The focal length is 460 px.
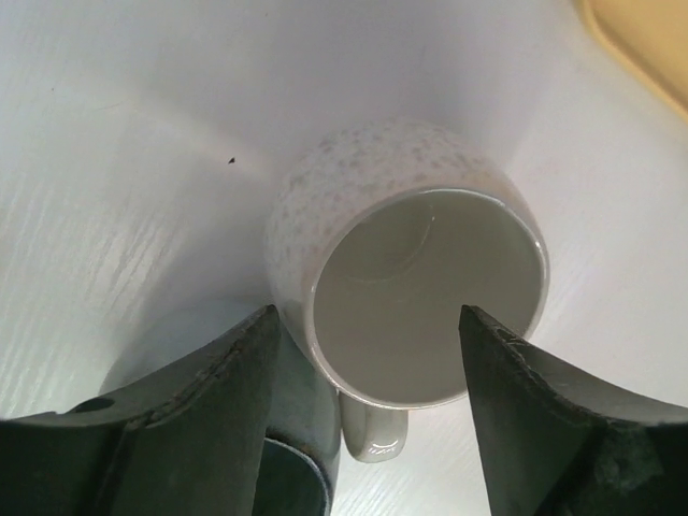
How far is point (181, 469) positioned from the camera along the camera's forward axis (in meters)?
0.074

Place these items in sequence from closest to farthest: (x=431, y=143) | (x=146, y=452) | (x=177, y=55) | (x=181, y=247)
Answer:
(x=146, y=452) < (x=431, y=143) < (x=177, y=55) < (x=181, y=247)

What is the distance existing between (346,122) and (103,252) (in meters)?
0.116

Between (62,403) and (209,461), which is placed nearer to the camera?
(209,461)

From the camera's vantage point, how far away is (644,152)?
8.80 inches

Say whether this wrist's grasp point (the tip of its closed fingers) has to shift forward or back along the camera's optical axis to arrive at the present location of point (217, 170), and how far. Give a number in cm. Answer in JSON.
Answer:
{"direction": "forward", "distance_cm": 4.6}

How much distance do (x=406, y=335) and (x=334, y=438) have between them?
0.047 m

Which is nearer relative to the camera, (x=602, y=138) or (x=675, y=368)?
(x=602, y=138)

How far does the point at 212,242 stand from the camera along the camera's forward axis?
8.16 inches

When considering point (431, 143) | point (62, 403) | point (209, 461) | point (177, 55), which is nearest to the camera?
point (209, 461)

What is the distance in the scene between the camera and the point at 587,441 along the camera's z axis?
0.060 meters

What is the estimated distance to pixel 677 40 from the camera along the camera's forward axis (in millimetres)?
201

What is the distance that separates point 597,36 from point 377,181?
5.60 inches

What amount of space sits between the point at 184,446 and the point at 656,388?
330 mm

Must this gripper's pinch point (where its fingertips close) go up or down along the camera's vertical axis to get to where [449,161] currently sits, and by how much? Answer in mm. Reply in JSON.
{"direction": "up", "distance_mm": 46}

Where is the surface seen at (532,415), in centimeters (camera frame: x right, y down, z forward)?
(3.4, 2.8, 8.1)

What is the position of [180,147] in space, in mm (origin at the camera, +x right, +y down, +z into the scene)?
(-65, -44, 189)

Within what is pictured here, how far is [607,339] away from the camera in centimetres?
27.1

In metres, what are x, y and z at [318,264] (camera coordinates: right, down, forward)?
(-0.007, 0.002, 0.126)

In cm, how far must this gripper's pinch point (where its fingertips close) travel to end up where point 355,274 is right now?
6.8

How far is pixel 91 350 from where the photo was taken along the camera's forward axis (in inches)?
8.61

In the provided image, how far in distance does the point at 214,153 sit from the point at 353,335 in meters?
0.095

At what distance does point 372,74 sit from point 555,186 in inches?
4.22

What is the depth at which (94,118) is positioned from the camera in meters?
0.180

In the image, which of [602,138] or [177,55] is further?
[602,138]

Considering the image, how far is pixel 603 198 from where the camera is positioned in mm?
230

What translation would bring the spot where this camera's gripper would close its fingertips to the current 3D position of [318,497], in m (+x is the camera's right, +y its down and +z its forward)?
(-0.017, 0.065, 0.011)
